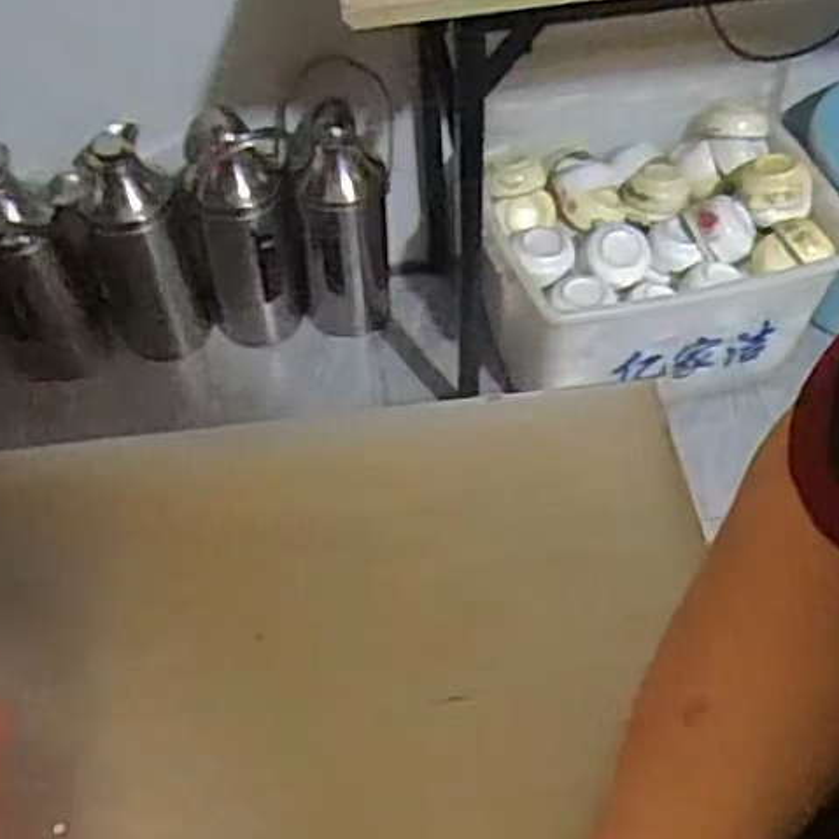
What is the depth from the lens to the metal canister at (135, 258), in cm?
154.5
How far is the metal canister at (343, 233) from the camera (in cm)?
164.2
